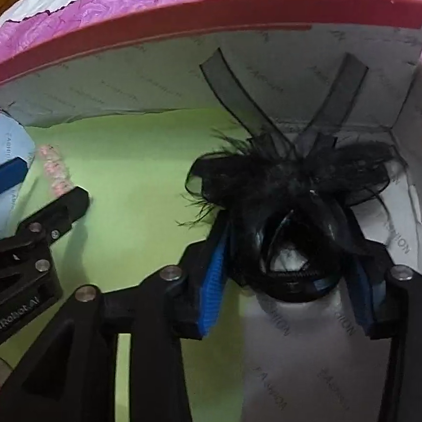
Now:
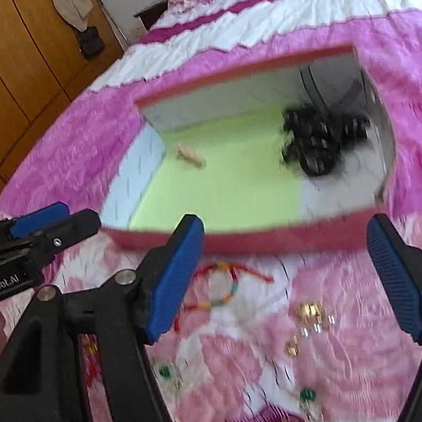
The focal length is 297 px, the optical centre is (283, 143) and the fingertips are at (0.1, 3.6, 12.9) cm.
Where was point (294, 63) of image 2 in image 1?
[244, 21]
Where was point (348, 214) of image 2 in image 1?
out of view
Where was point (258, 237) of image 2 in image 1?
out of view
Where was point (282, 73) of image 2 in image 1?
[219, 40]
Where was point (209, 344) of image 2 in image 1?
out of view
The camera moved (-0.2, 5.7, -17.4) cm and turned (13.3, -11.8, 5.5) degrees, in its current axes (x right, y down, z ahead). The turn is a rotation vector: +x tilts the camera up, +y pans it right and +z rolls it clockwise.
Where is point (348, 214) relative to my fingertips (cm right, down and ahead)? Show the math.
Same point in image 1: out of view, so can't triangulate
Estimated depth ≈ 17.2 cm
Right of the camera ≈ 3.9 cm
Down from the camera ≈ 4.2 cm
From the fingertips = (right, down, depth) - fingertips = (3.9, 4.2, 17.2) - (0.1, 3.6, 12.9) = (3.8, 0.6, 4.3) cm
Is that point where the fingertips would close? no
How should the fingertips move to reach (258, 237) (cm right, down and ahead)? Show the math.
Same point in image 1: out of view, so can't triangulate
Estimated depth ≈ 19.6 cm
Right of the camera ≈ -1.8 cm
Down from the camera ≈ 6.4 cm
From the fingertips = (right, down, depth) - fingertips = (-1.8, 6.4, 19.6) - (0.1, 3.6, 12.9) = (-1.9, 2.8, 6.7) cm
Is that point where the fingertips would close? no
